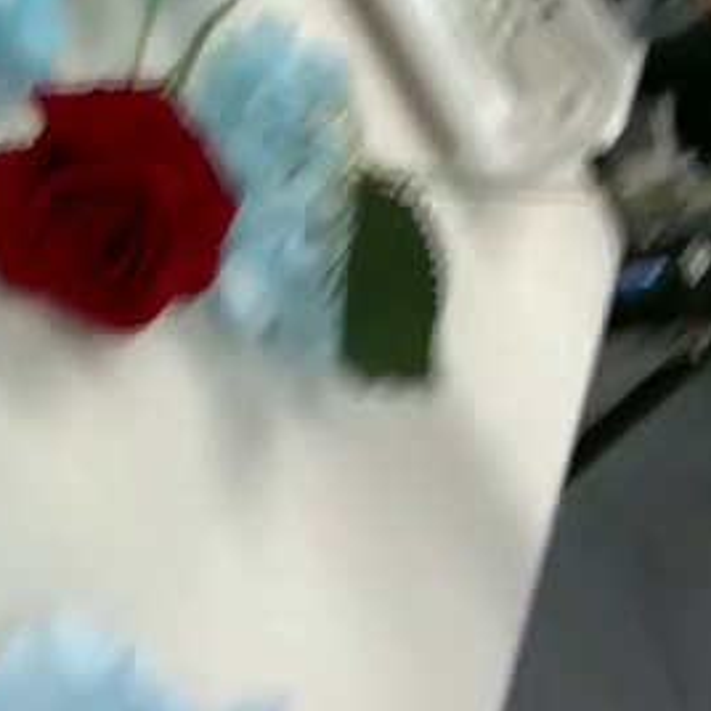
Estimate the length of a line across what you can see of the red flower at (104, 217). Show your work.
Actual size ≈ 8.6 cm
Endpoints: (37, 102), (161, 313)
Size in pixels = √((161 − 37)² + (313 − 102)²) = 245 px
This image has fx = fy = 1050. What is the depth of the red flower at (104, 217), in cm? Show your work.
Distance = focal length × actual size ÷ size in pixels = 1050 × 8.6 ÷ 245 = 36.9 cm
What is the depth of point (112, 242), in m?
0.357
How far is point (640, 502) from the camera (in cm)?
288.4
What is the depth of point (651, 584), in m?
2.725
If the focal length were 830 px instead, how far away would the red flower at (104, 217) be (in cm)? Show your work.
Distance = focal length × actual size ÷ size in pixels = 830 × 8.6 ÷ 245 = 29.1 cm
